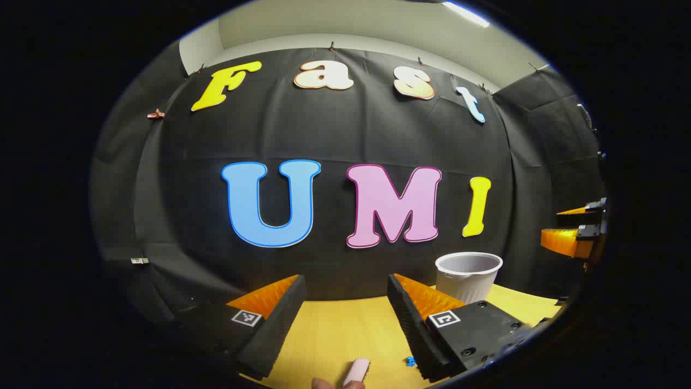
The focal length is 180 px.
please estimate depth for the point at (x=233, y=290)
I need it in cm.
46 cm
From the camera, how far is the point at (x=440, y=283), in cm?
37 cm
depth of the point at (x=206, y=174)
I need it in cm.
44 cm
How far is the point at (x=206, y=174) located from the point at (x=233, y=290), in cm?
49 cm
